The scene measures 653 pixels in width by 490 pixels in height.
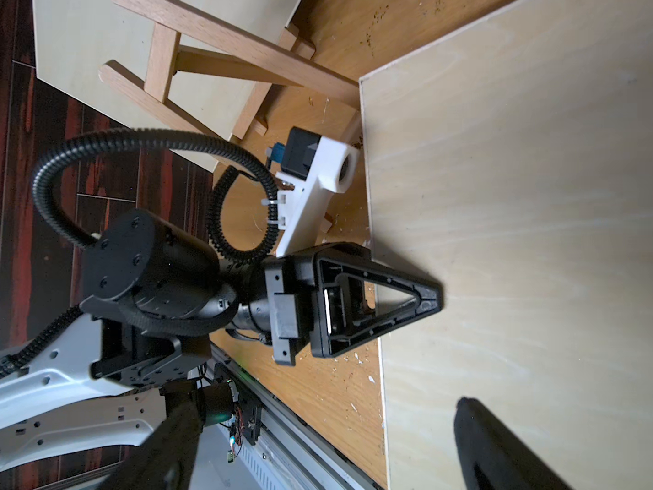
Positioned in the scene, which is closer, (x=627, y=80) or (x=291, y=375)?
(x=627, y=80)

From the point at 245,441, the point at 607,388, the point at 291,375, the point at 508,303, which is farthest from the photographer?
the point at 245,441

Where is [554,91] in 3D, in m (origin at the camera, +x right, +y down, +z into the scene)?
(0.115, -0.072, 0.160)

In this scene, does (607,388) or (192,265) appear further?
(192,265)

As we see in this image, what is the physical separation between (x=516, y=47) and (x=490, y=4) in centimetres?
12.3

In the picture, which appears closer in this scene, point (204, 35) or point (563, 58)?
point (563, 58)

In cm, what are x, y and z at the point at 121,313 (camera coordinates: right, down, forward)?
(-12.9, 4.0, 18.9)

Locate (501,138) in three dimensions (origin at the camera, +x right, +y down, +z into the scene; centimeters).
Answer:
(9.7, -5.6, 17.5)

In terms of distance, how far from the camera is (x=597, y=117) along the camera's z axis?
0.482ft

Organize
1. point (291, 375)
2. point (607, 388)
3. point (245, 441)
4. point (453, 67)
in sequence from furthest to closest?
point (245, 441)
point (291, 375)
point (453, 67)
point (607, 388)

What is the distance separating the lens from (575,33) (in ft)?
0.506

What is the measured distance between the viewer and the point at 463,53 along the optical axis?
191 mm

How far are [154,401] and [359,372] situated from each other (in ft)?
1.030

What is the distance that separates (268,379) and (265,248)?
34.4 centimetres

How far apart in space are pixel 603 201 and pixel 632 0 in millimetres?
84

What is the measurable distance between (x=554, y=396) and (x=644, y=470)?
36 millimetres

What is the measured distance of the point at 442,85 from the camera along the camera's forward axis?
0.199m

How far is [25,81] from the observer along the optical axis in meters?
0.580

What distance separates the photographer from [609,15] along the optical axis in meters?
0.146

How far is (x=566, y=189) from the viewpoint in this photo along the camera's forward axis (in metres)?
0.153

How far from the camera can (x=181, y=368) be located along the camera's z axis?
0.840 feet

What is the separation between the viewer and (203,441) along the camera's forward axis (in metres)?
0.682

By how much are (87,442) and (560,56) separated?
0.552m
